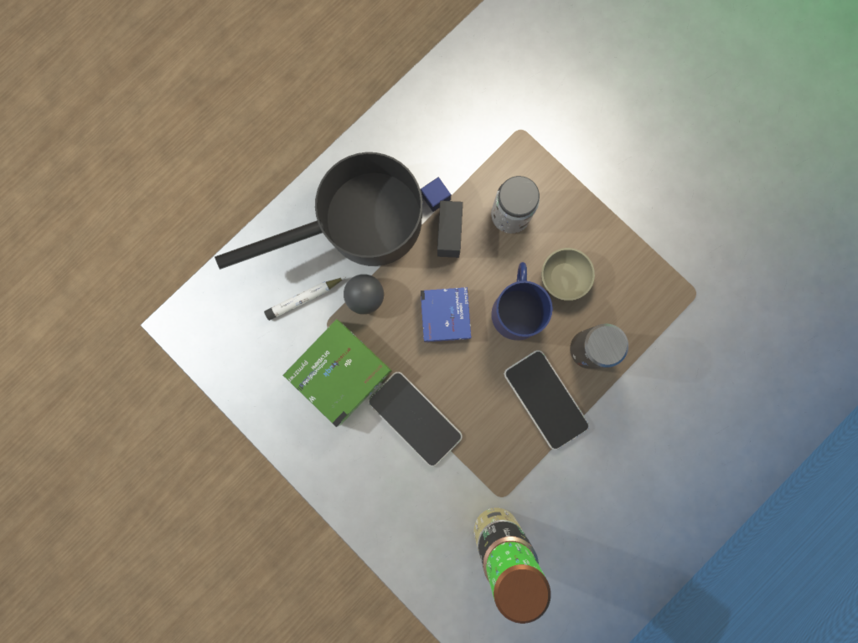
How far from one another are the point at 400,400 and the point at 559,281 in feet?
1.09

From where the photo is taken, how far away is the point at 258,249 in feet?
3.46

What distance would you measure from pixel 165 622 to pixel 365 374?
1.27m

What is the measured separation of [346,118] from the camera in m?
2.03

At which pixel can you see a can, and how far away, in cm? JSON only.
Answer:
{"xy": [518, 583], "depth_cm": 78.5}

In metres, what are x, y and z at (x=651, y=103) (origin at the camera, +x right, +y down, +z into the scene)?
(0.386, -0.379, 1.187)

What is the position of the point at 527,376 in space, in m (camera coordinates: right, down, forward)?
(0.164, 0.091, 1.136)

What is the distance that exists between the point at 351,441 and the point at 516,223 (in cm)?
45.0

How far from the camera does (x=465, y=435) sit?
113.7cm

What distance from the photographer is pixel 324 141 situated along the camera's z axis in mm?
2022

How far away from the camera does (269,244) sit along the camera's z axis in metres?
1.06

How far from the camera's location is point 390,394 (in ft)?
3.73

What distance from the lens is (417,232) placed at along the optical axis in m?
1.12

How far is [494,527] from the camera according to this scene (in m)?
0.99

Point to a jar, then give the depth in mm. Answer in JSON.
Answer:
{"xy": [515, 204], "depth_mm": 1049}

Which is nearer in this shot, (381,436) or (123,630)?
(381,436)

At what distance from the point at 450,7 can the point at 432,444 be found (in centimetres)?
147.7

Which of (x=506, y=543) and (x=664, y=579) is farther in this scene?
(x=664, y=579)
